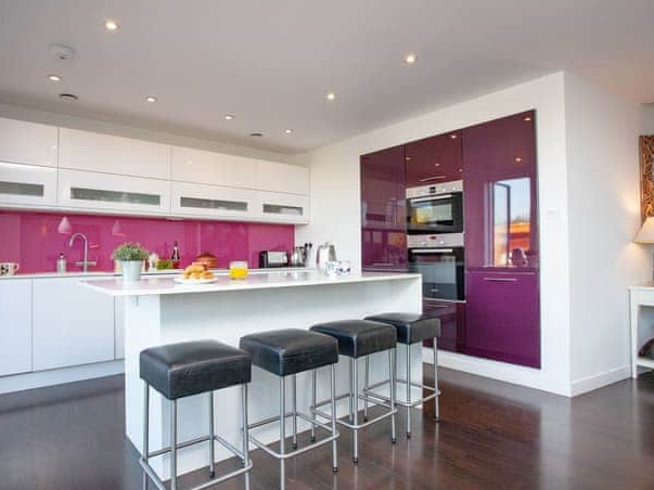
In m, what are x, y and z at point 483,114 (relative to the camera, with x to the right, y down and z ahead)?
(1.32, -1.11, 3.58)

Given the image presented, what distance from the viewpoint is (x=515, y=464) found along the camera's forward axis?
206 centimetres

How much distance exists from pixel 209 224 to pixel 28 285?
1986 millimetres

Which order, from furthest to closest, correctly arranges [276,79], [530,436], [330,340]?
[276,79] → [530,436] → [330,340]

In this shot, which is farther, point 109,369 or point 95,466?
point 109,369

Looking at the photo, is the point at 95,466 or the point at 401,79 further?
the point at 401,79

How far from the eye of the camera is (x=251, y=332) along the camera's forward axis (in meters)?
2.27

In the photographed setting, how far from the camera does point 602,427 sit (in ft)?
8.18

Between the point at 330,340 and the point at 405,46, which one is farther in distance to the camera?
the point at 405,46

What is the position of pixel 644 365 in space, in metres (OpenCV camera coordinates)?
(2.59, 0.99, 3.43)

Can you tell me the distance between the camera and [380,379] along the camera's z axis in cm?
286

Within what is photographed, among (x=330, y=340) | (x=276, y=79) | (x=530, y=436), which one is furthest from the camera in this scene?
(x=276, y=79)

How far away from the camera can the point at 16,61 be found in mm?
2828

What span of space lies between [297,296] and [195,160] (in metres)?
2.56

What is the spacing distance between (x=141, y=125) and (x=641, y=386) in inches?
197

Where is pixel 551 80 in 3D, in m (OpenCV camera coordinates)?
(1.68, -1.23, 3.17)

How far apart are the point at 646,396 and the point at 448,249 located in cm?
178

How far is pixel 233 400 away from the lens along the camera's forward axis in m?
2.15

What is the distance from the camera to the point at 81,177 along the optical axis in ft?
12.0

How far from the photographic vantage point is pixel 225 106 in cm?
372

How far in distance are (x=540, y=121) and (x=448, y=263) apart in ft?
4.48

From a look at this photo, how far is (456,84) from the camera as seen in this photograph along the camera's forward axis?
3.30 meters

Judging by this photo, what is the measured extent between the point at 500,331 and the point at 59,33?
370 cm
